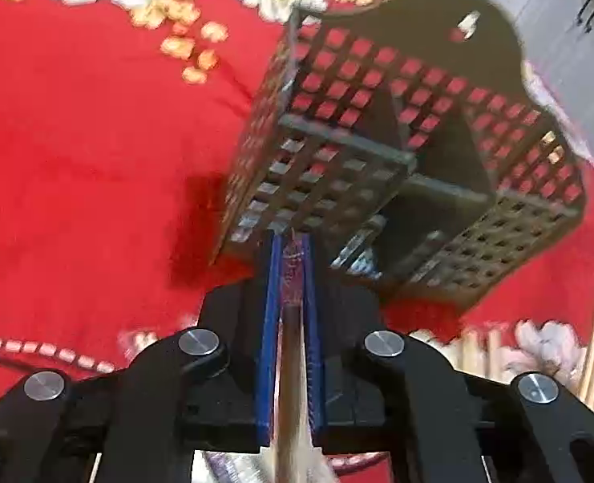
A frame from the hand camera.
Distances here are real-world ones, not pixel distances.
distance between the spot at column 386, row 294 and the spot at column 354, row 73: 5.2 in.
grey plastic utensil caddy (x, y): column 394, row 172
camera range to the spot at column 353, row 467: 8.8 in.
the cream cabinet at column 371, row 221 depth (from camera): No cream cabinet in view.
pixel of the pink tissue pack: No pink tissue pack in this image.
